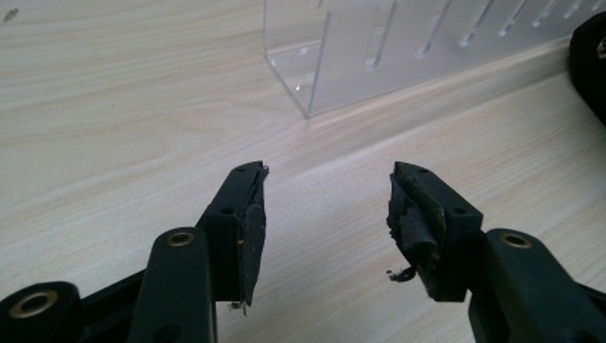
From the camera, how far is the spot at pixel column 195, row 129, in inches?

6.9 in

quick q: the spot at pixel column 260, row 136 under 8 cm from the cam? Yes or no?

no

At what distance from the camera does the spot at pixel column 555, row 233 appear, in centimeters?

16.6 cm

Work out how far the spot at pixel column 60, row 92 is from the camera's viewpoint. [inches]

7.0 in

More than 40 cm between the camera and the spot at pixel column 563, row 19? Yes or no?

no

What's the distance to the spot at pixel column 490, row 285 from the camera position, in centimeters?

6.4 cm

